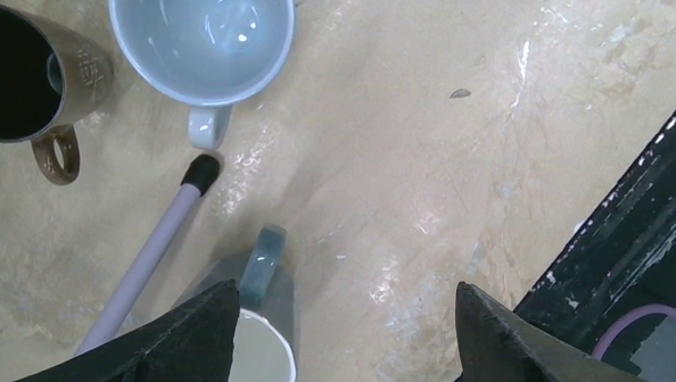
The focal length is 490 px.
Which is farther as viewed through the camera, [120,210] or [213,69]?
[120,210]

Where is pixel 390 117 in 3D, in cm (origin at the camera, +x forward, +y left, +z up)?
(34.6, -3.8, 5.1)

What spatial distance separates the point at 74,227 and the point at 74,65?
0.477 feet

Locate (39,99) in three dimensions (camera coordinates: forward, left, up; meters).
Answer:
(0.318, 0.184, 0.056)

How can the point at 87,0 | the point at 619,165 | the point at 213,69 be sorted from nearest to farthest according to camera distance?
the point at 213,69 → the point at 87,0 → the point at 619,165

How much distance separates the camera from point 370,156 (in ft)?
1.157

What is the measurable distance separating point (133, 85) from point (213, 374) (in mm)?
267

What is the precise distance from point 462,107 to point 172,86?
0.195 metres

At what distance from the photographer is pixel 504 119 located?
34.7 centimetres

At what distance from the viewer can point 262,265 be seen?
26.5 centimetres

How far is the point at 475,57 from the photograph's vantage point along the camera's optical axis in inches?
13.24

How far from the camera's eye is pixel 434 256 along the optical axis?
37.2 centimetres

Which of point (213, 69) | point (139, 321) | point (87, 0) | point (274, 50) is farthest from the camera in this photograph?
point (139, 321)

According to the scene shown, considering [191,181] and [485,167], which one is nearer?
[191,181]

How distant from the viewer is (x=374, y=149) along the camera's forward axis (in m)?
0.351

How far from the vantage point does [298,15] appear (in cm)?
32.9

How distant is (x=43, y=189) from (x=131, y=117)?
0.272 feet

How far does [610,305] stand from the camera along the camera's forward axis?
37.7 centimetres

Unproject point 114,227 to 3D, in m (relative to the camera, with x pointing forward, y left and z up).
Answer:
(0.364, 0.161, -0.027)

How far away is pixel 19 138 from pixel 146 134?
3.65 inches

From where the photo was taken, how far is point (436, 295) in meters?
0.380

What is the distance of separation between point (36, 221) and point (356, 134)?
0.777 feet

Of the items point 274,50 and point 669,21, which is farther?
point 669,21
